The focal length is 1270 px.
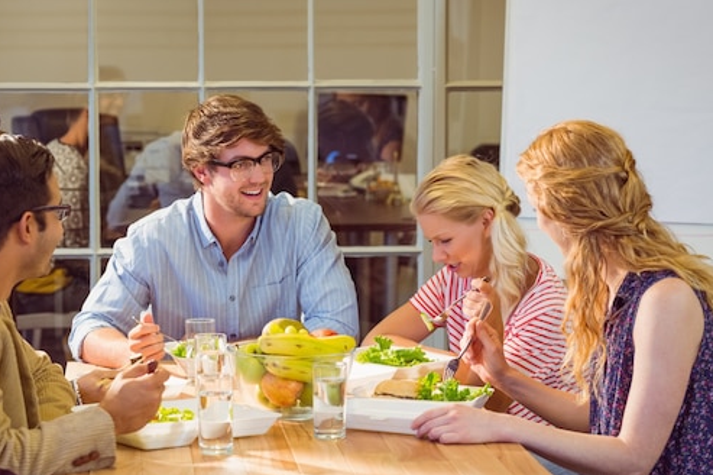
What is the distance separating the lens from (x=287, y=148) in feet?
14.6

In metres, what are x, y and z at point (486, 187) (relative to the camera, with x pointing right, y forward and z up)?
(0.31, 3.03, 0.12)

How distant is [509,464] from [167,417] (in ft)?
1.98

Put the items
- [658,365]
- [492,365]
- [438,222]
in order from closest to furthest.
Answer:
[658,365] → [492,365] → [438,222]

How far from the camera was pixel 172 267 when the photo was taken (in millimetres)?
3259

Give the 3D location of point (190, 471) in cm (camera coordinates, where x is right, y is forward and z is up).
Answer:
(-26, 196, -36)

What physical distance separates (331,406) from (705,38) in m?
2.25

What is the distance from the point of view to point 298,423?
7.47 feet

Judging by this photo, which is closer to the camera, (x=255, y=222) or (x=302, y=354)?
(x=302, y=354)

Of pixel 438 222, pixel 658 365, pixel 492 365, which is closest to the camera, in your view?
pixel 658 365

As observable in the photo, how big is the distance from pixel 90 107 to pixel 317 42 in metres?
0.82

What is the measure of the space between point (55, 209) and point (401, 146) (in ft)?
8.16

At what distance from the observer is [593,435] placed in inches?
86.1

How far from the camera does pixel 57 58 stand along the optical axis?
4.38 m

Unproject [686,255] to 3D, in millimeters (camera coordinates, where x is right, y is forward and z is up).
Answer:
(582, 2261, -32)

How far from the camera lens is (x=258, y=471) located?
1.96 m

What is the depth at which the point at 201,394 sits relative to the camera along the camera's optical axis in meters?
2.03

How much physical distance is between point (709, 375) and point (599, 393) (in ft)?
0.82

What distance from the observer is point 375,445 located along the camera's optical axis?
2.13 m

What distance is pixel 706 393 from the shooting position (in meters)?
2.19

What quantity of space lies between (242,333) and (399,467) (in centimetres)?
132

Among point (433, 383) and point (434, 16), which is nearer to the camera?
point (433, 383)

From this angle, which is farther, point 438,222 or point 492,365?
point 438,222
